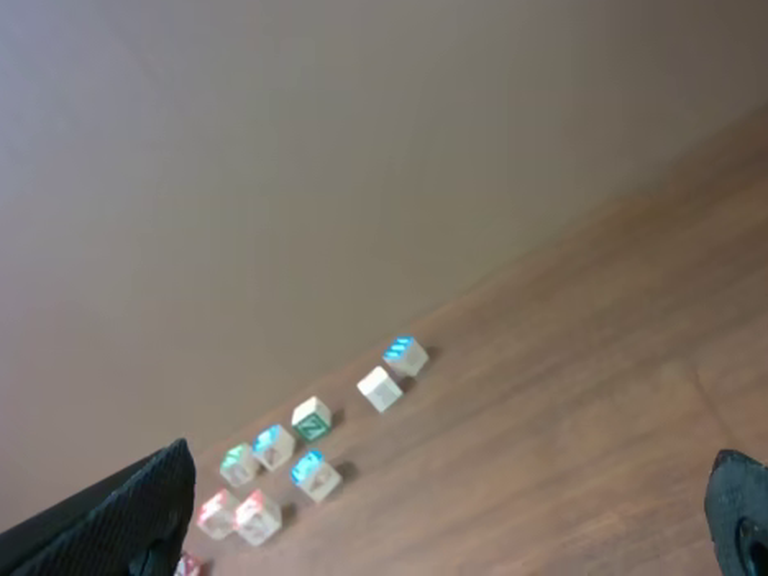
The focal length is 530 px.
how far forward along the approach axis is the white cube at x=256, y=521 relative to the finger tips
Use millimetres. roughly 263 millimetres
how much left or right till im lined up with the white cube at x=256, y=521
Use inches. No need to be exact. left by 7 inches
